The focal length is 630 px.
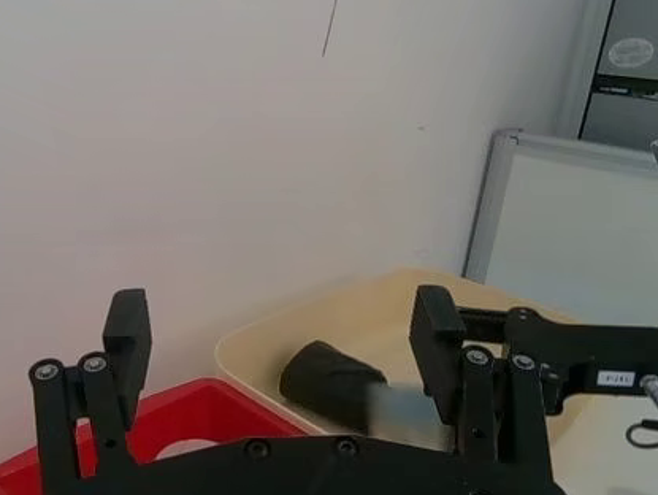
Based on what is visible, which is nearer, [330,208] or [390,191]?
[330,208]

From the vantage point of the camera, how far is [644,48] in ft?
3.488

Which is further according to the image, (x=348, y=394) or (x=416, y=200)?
(x=416, y=200)

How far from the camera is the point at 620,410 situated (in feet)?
2.130

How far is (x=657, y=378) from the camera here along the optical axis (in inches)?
15.50

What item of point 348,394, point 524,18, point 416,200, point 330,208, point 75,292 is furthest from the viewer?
point 524,18

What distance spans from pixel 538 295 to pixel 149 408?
2.267 ft

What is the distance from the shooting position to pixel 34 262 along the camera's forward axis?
0.402 meters

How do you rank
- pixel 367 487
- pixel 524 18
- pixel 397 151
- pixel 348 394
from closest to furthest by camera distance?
1. pixel 367 487
2. pixel 348 394
3. pixel 397 151
4. pixel 524 18

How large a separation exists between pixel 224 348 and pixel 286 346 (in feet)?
0.315

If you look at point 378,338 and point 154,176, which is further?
point 378,338

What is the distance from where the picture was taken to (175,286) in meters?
0.512

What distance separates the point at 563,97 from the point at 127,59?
0.922 metres

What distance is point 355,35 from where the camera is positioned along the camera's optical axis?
0.615m

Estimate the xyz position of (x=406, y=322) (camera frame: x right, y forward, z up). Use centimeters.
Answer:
(8.9, 73.6, -8.8)

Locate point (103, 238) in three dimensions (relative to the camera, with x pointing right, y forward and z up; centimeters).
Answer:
(-16.3, 44.2, 0.6)

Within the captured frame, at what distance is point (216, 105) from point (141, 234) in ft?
0.389

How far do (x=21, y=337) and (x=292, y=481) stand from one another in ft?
1.197

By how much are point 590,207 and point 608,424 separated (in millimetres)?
366

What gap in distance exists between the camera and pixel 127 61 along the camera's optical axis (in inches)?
16.45

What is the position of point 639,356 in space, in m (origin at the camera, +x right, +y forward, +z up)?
(0.189, 0.394, -0.066)

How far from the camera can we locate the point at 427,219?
85.4 cm

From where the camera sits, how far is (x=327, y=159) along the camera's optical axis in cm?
63.4
